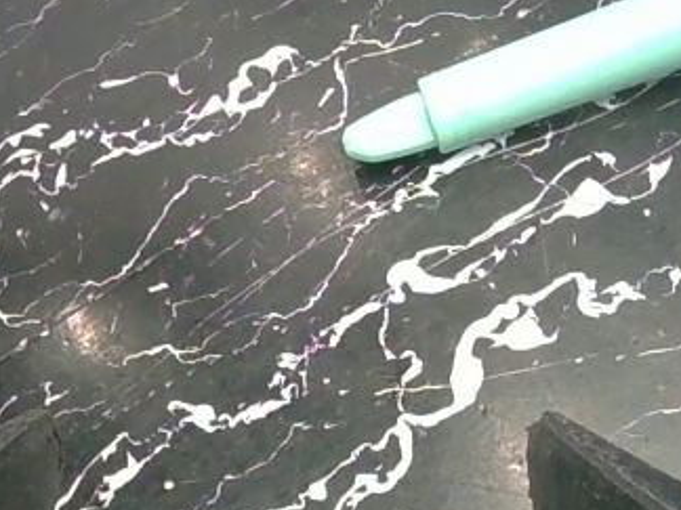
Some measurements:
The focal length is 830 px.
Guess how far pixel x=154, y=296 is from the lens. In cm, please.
35.3
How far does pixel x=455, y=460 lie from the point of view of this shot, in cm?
29.9
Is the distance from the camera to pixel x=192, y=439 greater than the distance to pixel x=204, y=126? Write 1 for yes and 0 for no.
0
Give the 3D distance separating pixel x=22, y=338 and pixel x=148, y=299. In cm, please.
6.1
